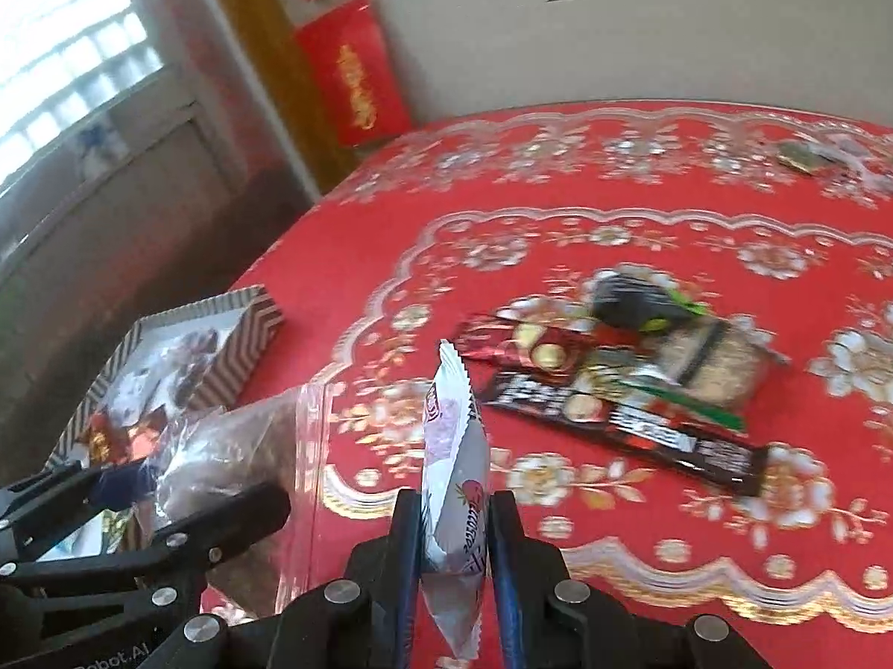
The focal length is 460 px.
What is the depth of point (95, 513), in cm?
14.8
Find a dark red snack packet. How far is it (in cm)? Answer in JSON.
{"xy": [704, 452], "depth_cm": 17.4}
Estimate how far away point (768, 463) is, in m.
0.17
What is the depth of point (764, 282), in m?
0.23
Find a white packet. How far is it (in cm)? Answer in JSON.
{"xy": [455, 439], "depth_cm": 10.5}
